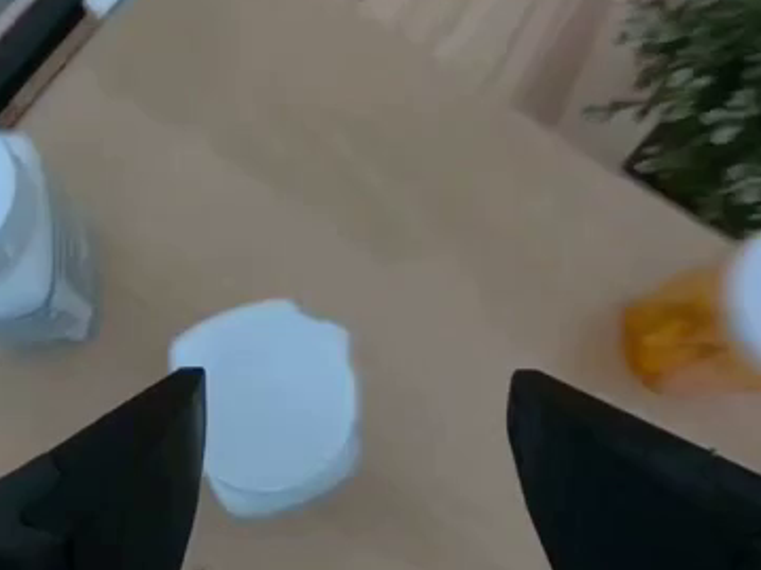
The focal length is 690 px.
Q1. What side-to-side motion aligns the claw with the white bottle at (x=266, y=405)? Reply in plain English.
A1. It comes to 1.9 cm to the left.

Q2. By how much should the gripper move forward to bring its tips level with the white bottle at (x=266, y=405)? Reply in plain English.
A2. That'd be 3.3 cm.

